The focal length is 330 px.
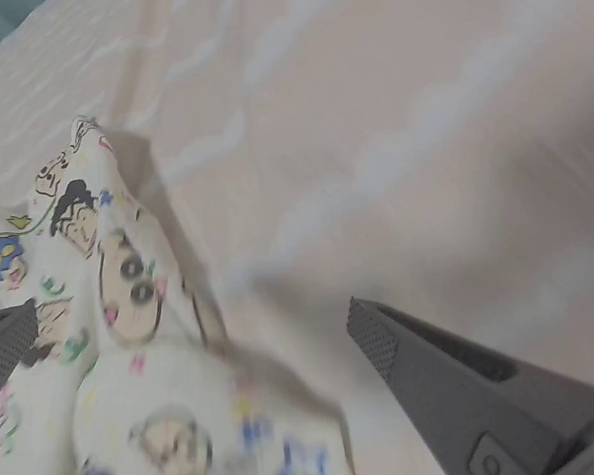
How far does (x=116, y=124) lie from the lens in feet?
0.72

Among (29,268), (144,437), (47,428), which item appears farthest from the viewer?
(29,268)

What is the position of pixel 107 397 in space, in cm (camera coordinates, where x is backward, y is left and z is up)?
(-13.1, 7.7, -7.6)

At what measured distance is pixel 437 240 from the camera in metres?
0.12

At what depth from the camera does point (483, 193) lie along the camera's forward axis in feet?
0.39

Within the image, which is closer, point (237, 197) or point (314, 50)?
point (314, 50)

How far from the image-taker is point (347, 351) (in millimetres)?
127

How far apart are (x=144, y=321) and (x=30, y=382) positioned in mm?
100

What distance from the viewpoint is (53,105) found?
29.3 centimetres

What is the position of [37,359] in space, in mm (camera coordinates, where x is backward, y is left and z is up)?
(-159, 143, -83)

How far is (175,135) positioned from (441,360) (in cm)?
18.5

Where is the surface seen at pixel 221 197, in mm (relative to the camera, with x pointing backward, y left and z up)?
(-171, 39, 20)

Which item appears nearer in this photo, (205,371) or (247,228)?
(205,371)

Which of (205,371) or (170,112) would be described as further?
(170,112)

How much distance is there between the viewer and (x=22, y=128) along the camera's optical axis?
0.999ft

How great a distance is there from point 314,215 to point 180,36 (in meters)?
0.19

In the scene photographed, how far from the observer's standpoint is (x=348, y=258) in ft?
0.43

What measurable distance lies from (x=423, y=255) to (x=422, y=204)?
18 mm

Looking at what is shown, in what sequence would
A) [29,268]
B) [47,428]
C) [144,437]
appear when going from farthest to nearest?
[29,268], [47,428], [144,437]

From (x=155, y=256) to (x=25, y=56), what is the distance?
2.107 feet

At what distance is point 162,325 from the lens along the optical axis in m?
0.14

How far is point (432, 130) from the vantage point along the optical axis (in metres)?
0.13

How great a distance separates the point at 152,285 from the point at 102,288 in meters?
0.03
